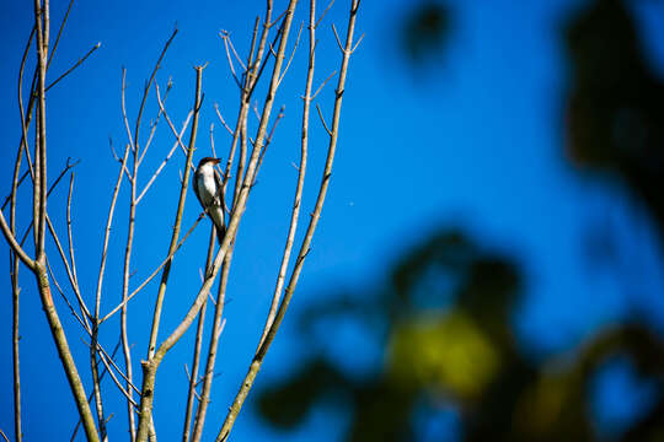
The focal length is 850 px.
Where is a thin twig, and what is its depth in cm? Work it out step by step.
Position in the image: (165, 160)
Edge pixels: (137, 203), (191, 112)
Size in the image = sqrt((191 - 137)^2 + (203 - 112)^2) = 106 px
Actual size ≈ 25.0 cm
Depth = focal length * actual size / size in the image = 850 * 25.0 / 106 = 200.5 cm
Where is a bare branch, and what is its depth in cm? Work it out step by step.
Position in the image: (178, 214)
Edge pixels: (139, 425), (203, 66)
Size in the image = sqrt((203 - 139)^2 + (425 - 66)^2) = 365 px
Actual size ≈ 80.5 cm
Depth = focal length * actual size / size in the image = 850 * 80.5 / 365 = 187.5 cm
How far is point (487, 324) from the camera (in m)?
1.37
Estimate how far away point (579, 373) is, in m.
1.35
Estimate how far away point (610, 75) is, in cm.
138.6
